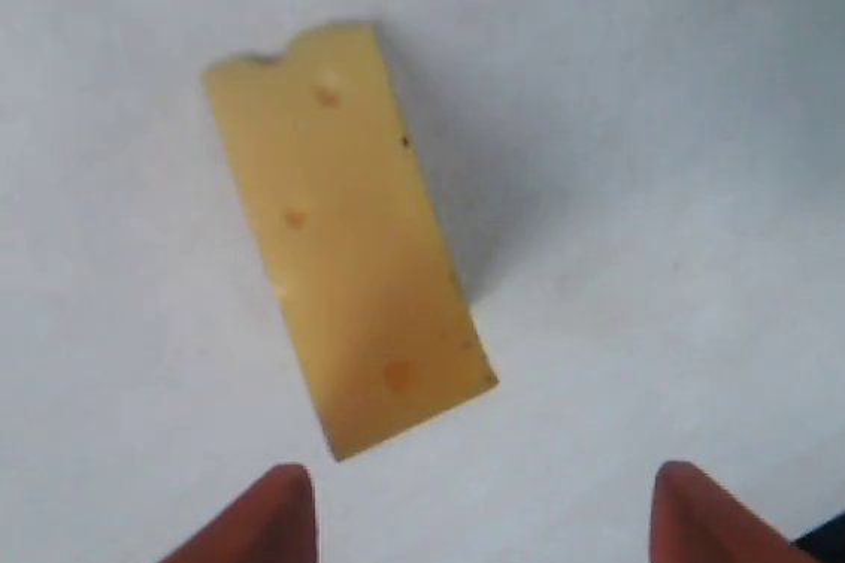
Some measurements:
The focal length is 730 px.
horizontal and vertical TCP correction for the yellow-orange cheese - 0.024 m left, then 0.042 m up.
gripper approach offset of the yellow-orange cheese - 0.021 m.
